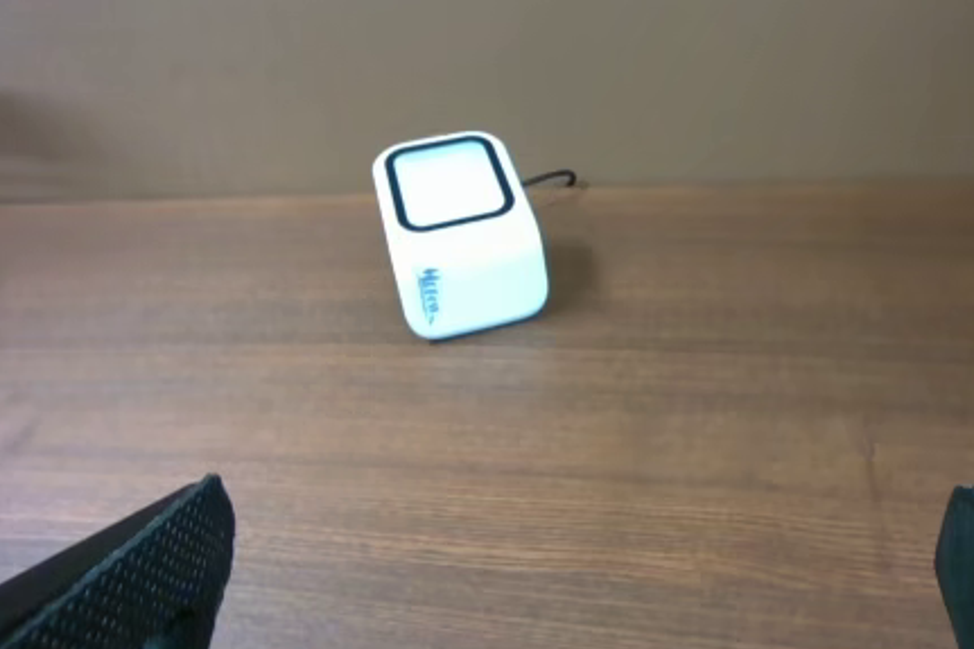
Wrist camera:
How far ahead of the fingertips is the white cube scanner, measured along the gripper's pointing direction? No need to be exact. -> Roughly 322 millimetres ahead of the tips.
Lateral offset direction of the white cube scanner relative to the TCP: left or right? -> Left, as far as I can tell.
